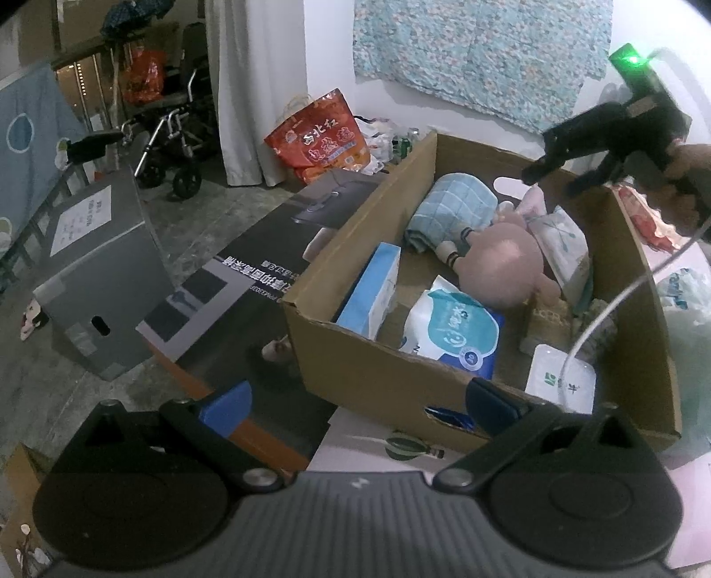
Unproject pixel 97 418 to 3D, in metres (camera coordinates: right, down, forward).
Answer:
(-0.078, 0.033, 0.071)

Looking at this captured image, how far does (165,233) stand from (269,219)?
1.05 meters

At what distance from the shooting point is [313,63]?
115.3 cm

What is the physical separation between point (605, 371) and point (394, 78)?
1.80 metres

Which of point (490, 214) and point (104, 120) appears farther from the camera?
point (104, 120)

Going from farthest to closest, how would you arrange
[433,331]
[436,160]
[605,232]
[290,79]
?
[290,79]
[436,160]
[605,232]
[433,331]

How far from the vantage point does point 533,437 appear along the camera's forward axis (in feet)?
0.24

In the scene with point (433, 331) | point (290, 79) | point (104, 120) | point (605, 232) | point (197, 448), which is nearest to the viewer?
point (197, 448)

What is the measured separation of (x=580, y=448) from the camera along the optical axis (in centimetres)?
6.2

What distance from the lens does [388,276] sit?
0.30 metres

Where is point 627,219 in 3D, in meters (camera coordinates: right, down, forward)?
(0.327, -0.105, 0.305)

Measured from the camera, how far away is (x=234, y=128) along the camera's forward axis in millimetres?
1300

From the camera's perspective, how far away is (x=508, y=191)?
43.7cm

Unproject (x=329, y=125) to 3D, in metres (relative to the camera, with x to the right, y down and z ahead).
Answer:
(-0.141, -0.793, 1.317)

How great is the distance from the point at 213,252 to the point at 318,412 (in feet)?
3.47

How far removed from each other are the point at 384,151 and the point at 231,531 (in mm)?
1797

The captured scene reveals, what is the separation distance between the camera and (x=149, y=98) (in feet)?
4.00

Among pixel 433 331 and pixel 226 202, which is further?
pixel 226 202

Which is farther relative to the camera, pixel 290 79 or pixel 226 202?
pixel 226 202

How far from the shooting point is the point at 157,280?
757mm

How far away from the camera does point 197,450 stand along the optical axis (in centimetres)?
6.9

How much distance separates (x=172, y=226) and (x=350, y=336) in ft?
4.82

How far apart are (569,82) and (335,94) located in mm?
1215
